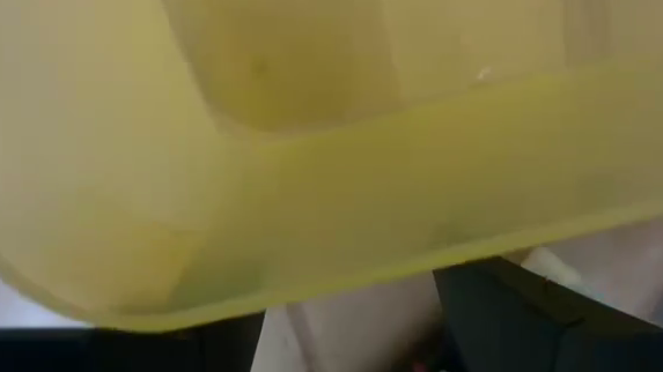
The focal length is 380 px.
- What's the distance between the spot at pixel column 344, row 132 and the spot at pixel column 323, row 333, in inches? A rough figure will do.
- 3 in
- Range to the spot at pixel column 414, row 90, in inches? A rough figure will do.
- 4 in
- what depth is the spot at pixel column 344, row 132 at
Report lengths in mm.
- 102 mm
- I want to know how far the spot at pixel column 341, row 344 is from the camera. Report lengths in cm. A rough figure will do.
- 13 cm
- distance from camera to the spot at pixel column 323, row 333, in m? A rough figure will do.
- 0.12 m
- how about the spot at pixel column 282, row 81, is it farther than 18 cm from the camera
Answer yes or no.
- No
